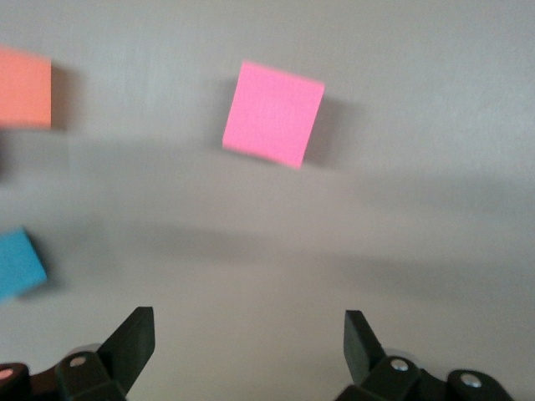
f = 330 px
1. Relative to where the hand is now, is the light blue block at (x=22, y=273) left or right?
left
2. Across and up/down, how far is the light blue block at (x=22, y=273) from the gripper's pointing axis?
left 24.3 cm, down 2.3 cm
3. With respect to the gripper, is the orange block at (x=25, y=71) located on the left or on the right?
left
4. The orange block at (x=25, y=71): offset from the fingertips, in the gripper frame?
left 20.1 cm, up 16.6 cm, forward 12.8 cm
